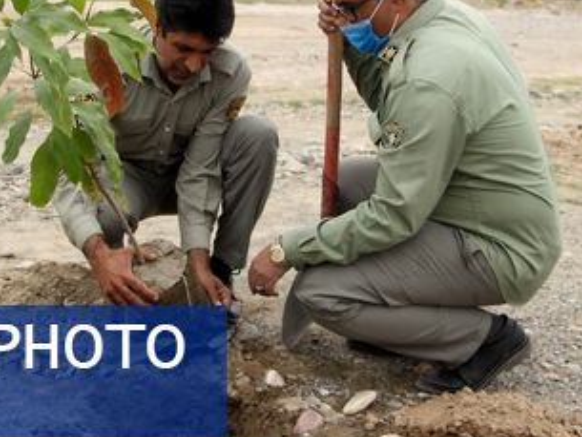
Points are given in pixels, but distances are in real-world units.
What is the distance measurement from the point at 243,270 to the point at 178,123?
83cm

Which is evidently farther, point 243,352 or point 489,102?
point 243,352

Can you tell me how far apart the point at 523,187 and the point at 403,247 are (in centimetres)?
35

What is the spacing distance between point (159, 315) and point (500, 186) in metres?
1.02

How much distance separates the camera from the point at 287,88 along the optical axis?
8.06 metres

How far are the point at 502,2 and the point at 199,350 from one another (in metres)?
11.9

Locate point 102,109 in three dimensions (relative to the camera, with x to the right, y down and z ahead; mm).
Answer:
(-473, -272, 2946)

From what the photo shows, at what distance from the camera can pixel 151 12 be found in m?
3.18

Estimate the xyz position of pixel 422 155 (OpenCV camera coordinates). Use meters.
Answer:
(0.32, -0.15, 2.90)

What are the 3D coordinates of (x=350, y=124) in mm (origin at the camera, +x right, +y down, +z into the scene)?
(347, -549, 6943)

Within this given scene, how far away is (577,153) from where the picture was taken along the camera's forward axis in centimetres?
652

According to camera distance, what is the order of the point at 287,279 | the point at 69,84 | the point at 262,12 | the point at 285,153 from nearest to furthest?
the point at 69,84 < the point at 287,279 < the point at 285,153 < the point at 262,12

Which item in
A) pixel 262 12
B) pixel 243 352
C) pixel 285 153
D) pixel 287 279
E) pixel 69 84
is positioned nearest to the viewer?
pixel 69 84

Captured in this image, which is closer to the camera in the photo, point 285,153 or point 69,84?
point 69,84

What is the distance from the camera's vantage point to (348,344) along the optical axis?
3600mm

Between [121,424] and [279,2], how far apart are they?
10560 millimetres

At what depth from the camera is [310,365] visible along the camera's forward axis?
11.4ft

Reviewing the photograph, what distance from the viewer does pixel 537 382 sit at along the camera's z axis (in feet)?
11.3

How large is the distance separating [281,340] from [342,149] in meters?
2.73

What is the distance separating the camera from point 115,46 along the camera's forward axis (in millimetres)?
2868

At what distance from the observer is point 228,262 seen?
148 inches

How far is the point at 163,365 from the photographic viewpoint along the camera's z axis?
334 cm

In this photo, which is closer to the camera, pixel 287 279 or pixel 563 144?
pixel 287 279
